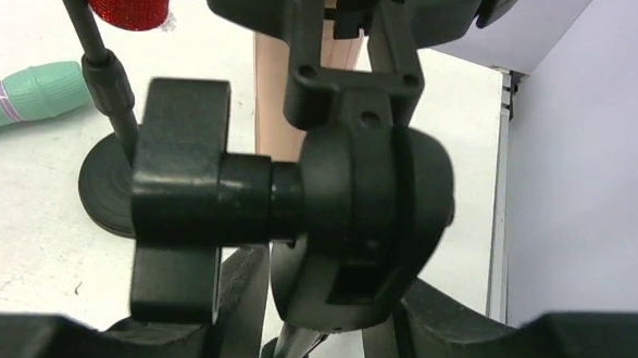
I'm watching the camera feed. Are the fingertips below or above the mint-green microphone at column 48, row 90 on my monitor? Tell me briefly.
In the photo, the fingertips are below the mint-green microphone at column 48, row 90.
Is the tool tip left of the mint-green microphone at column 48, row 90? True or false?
False.
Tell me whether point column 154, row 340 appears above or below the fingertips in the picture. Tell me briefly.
In the picture, point column 154, row 340 is below the fingertips.
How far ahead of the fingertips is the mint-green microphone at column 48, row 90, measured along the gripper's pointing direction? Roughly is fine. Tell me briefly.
221 millimeters or so.
